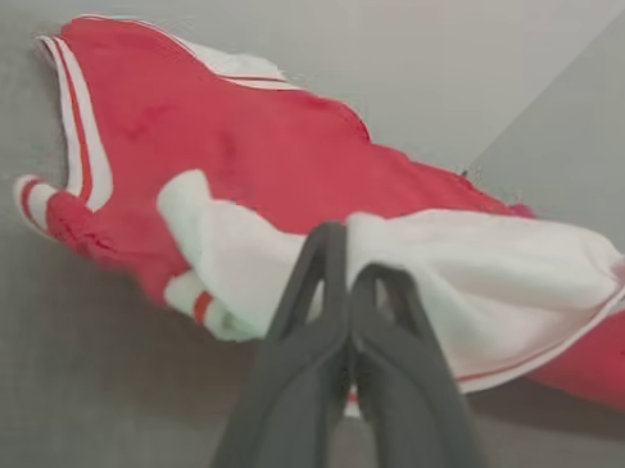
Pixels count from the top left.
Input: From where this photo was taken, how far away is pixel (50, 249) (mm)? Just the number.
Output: 230
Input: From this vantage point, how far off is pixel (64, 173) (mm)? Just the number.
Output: 260
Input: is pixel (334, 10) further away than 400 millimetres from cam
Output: yes
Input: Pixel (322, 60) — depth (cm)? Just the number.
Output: 62.7
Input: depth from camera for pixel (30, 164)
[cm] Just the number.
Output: 25.3
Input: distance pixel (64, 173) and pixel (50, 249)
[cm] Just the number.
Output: 4.3
